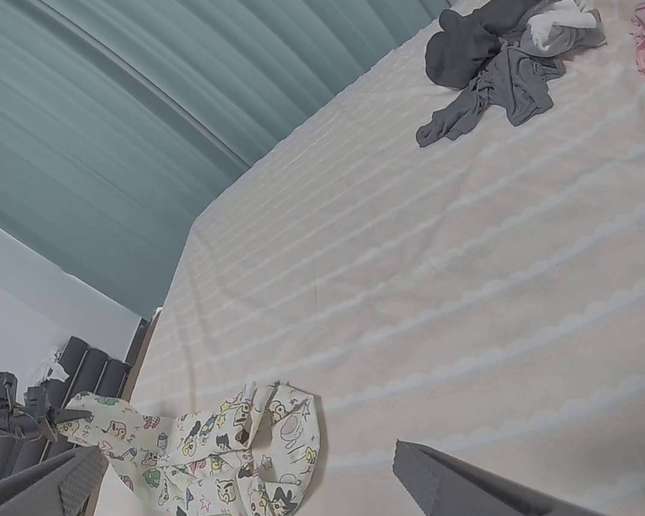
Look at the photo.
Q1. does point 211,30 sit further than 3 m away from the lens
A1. no

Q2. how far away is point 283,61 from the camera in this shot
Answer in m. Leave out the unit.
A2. 1.348

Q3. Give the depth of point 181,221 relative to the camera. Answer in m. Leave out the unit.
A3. 1.848

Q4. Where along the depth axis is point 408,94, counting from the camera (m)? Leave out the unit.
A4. 0.801

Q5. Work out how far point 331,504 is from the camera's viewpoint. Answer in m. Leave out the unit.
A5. 0.291

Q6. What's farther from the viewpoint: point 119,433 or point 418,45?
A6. point 418,45

